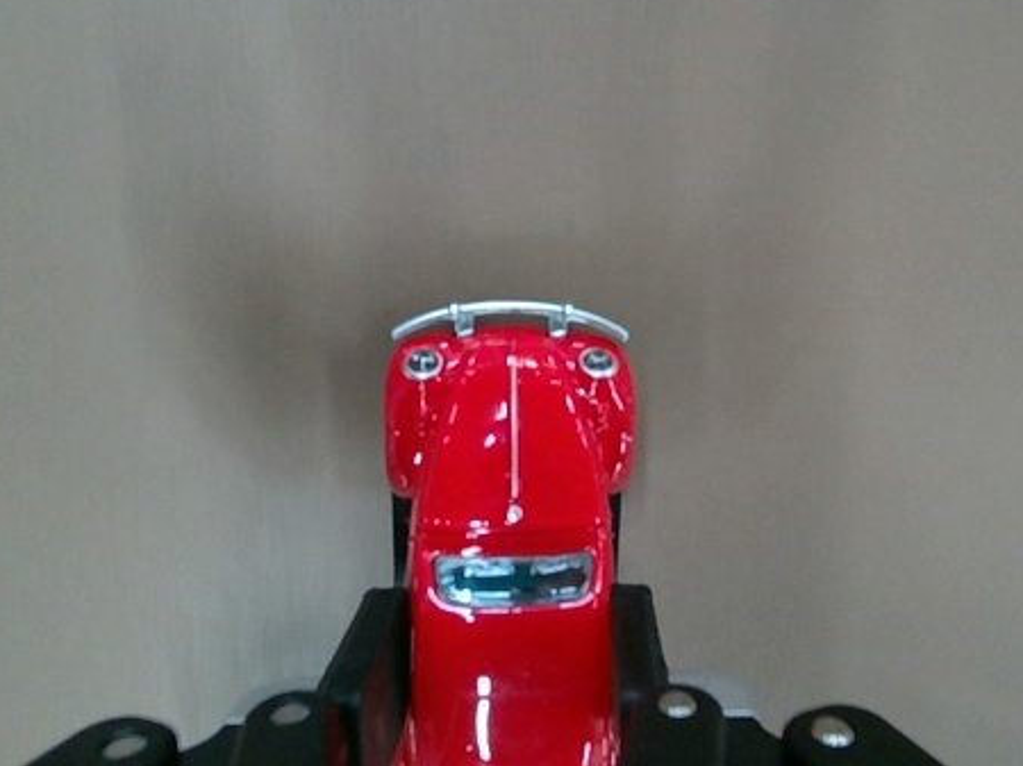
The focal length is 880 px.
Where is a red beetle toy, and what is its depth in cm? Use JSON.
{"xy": [508, 412], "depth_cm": 14.9}
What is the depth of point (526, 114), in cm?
15.9
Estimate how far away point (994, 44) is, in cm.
17.2
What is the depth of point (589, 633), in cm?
14.4
